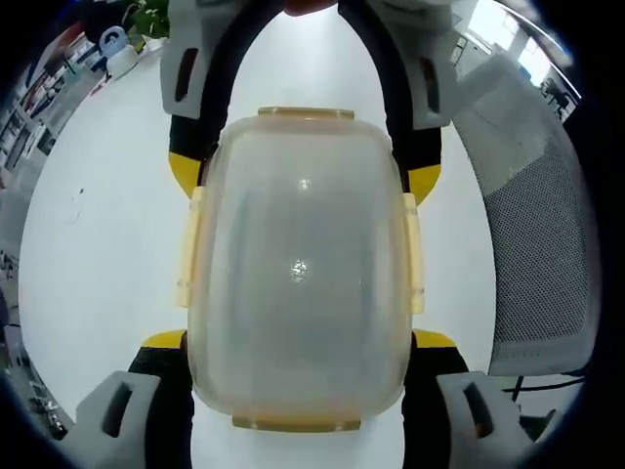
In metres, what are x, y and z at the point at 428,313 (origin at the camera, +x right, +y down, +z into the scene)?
(0.106, 0.067, 0.150)

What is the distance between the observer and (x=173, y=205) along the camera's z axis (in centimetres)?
17.0

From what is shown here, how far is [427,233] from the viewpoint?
0.170 metres

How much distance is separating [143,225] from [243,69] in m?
0.272

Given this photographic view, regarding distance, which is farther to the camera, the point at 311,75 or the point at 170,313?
the point at 311,75

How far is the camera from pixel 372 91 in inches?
8.86

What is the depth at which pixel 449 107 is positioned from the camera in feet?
0.202

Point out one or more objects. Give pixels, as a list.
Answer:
- white tabletop (98,244)

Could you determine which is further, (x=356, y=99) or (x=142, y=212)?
(x=356, y=99)

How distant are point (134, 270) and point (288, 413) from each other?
0.624 feet

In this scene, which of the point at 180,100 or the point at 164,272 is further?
the point at 164,272

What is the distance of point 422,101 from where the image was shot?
63 millimetres

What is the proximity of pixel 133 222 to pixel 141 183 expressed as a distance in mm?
49

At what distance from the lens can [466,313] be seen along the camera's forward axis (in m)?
0.149

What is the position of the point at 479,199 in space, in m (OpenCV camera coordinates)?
(0.212, -0.046, 0.186)

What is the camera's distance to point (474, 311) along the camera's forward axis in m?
0.150

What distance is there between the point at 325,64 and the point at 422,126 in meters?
0.280

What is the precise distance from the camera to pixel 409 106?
6.8 cm
